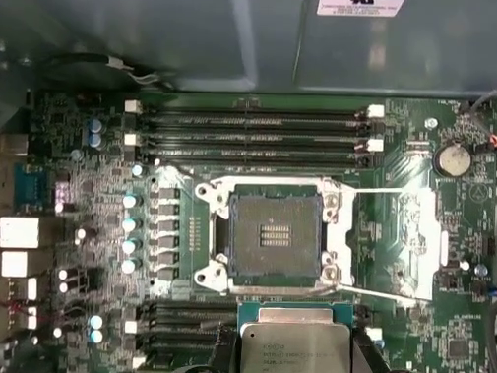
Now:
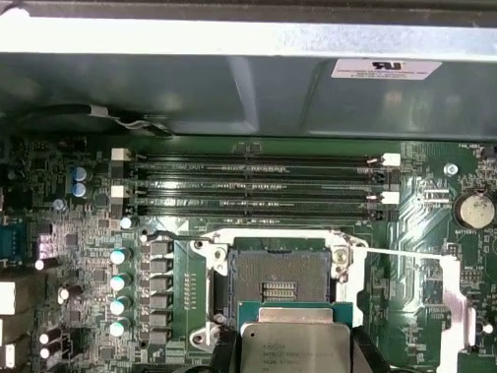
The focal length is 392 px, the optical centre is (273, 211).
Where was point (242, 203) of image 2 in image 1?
[242, 153]
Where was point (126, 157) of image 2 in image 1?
[138, 110]
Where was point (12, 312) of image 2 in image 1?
[35, 245]
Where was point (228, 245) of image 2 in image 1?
[230, 191]
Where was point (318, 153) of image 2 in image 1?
[311, 107]
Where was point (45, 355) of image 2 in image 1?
[64, 289]
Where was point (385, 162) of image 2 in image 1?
[370, 114]
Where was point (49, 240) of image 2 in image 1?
[67, 187]
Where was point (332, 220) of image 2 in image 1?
[323, 169]
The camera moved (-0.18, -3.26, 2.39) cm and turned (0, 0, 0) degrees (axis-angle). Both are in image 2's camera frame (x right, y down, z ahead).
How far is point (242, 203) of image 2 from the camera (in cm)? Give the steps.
In image 1: (242, 153)
Lens distortion: small
Without the rotation = (242, 153) rotated by (0, 0, 0) degrees = (242, 153)
Shift in y = 153 - 203 = -50 px
Pixels from centre = 153 - 211 = -58 px
Depth = (focal length * move down - pixels from centre * move ahead) / shift = (392 * (-3.26) - (-58) * 2.39) / (-50) = (-1277.92 - (-138.62)) / (-50) = -1139.3 / (-50) = 22.8 cm
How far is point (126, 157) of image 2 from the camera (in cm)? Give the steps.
In image 1: (138, 110)
Lens distortion: small
Without the rotation = (138, 110) rotated by (0, 0, 0) degrees = (138, 110)
Shift in y = 110 - 157 = -47 px
Pixels from centre = 110 - 211 = -101 px
Depth = (focal length * move down - pixels from centre * move ahead) / shift = (392 * (-3.26) - (-101) * 2.39) / (-47) = (-1277.92 - (-241.39)) / (-47) = -1036.53 / (-47) = 22.1 cm
